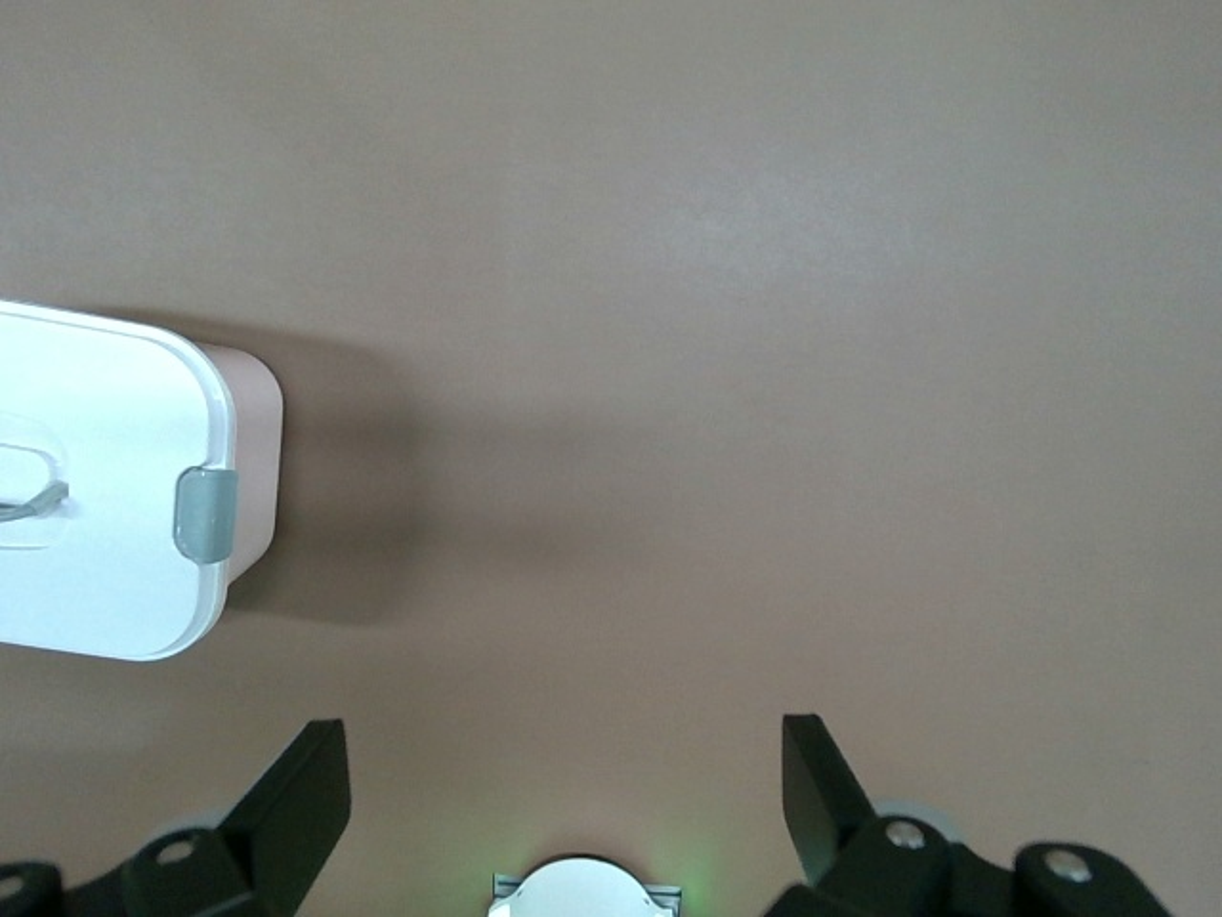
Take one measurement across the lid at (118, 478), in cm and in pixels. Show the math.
Actual size ≈ 23.7 cm
Opposite edges: (118, 321), (118, 656)
Size in pixels = 656 − 321 = 335 px
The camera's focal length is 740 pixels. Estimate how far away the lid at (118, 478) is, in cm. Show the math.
Depth = focal length × actual size ÷ size in pixels = 740 × 23.7 ÷ 335 = 52.4 cm
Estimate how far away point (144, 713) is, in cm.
70.9
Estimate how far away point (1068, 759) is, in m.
0.68
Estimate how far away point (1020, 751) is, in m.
0.68
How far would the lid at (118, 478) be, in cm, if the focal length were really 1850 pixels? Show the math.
Depth = focal length × actual size ÷ size in pixels = 1850 × 23.7 ÷ 335 = 130.9 cm
